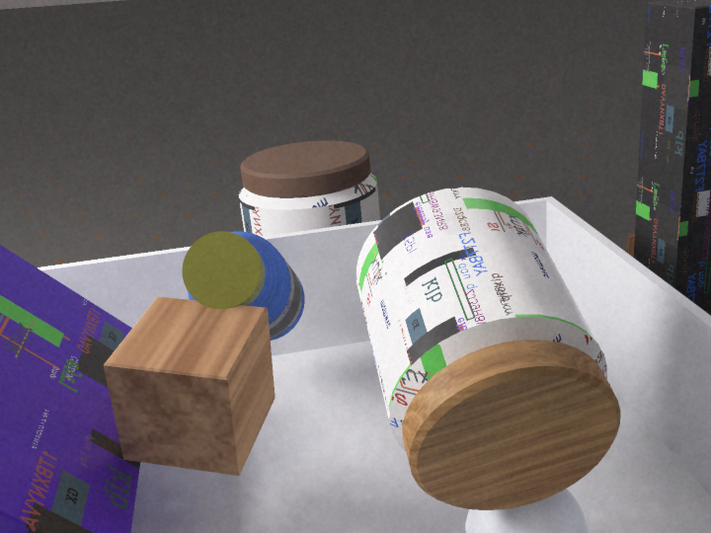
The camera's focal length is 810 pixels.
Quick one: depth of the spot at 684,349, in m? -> 0.332
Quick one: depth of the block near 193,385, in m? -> 0.275
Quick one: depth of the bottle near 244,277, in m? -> 0.308
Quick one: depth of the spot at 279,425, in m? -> 0.403
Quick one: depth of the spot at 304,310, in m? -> 0.464
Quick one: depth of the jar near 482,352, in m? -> 0.237
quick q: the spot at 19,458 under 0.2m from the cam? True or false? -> false
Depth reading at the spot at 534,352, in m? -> 0.235
